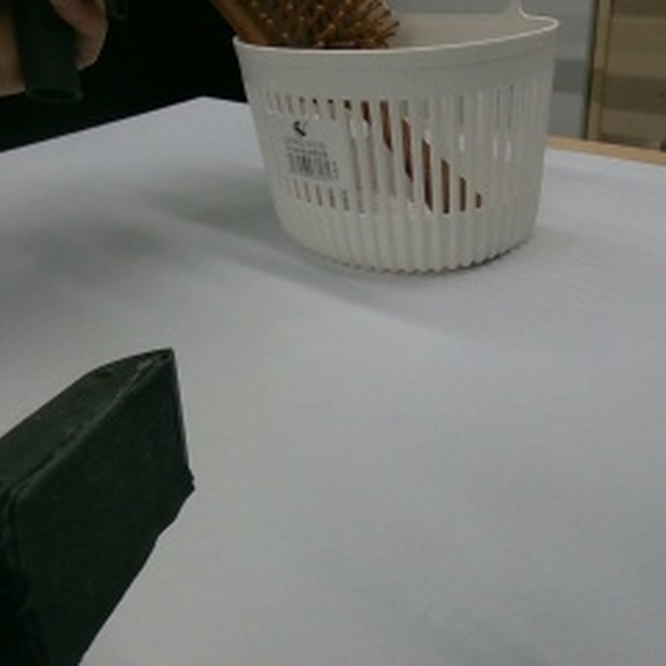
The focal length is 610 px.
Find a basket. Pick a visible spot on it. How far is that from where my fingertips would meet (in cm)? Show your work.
Where the fingertips would meet: at (460, 367), depth ≈ 11.2 cm
Basket: at (403, 129), depth ≈ 25.3 cm
Ahead = object depth - fingertip depth = 25.3 - 11.2 = 14.1 cm
Right of the fingertips ≈ -1.2 cm
Down from the fingertips ≈ -9.2 cm
Straight-line distance = √(ahead² + right² + down²) = √(14.1² + (-1.2)² + (-9.2)²) = 16.9 cm
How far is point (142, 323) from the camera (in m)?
0.273
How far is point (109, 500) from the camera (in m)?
0.069
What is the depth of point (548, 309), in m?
0.263
